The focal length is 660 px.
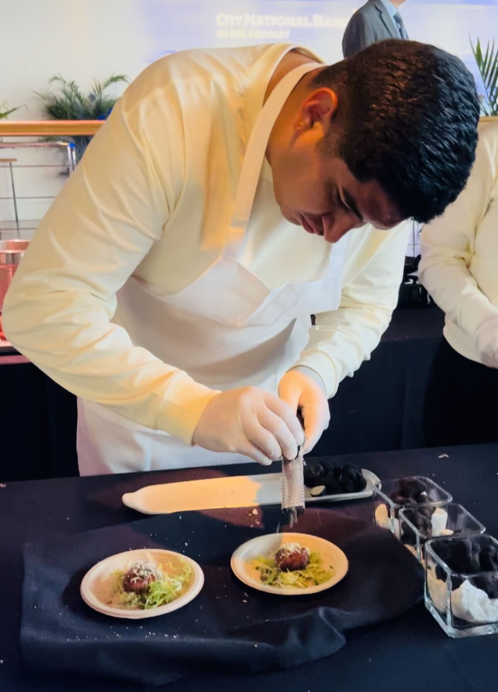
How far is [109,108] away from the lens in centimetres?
692

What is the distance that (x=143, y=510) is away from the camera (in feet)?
3.41

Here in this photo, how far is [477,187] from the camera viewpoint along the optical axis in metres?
1.50

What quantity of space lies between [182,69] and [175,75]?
19 millimetres

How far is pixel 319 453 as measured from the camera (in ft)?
6.72

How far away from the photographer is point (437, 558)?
79 cm

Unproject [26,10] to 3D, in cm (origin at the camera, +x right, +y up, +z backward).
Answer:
(-230, 346, -676)

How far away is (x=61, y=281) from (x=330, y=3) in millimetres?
7034

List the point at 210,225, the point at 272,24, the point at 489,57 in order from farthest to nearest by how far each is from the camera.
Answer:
1. the point at 272,24
2. the point at 489,57
3. the point at 210,225

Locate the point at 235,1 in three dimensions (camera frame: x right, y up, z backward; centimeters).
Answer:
(-14, 358, -682)

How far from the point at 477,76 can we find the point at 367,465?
6.04m

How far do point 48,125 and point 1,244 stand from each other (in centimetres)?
72

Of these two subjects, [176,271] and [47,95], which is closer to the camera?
[176,271]

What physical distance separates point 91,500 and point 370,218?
25.5 inches

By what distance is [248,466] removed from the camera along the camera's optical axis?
1222 mm

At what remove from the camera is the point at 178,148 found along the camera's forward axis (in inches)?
35.9

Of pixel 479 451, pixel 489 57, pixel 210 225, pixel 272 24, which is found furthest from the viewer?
pixel 272 24

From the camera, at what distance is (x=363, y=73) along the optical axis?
0.74 metres

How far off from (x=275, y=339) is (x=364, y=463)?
29 cm

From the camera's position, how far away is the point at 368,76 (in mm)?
729

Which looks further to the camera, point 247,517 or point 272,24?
point 272,24

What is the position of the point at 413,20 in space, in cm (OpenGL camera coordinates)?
(173, 341, -687)
